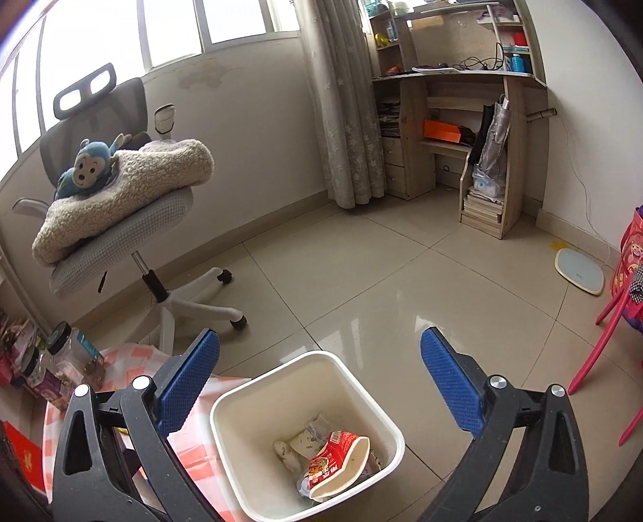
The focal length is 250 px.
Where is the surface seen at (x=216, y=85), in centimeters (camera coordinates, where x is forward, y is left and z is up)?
(90.4, 51.8, 86.9)

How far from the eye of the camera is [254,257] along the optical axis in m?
1.16

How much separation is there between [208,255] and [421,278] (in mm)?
1064

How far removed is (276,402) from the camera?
35.8 centimetres

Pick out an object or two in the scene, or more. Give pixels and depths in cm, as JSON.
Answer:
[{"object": "red-printed wrapper", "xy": [334, 454], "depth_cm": 32.8}, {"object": "white bin", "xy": [306, 434], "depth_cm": 42.3}]

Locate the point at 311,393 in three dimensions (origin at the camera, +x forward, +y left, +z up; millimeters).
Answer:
(376, 17, -220)

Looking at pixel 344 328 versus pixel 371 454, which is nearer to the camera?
pixel 371 454

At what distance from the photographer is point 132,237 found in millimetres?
420

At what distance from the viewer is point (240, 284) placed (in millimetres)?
1008

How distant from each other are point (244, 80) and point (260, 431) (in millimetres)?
1393

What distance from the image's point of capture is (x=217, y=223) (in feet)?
4.03

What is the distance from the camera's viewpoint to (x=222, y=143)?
41.92 inches

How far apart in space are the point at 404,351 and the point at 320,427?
0.32 metres

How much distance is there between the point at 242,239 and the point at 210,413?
111.8cm

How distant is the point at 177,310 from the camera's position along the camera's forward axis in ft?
2.44

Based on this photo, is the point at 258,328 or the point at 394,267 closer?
the point at 258,328

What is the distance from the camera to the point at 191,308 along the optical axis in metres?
0.75

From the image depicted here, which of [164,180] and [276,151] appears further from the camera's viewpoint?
[276,151]
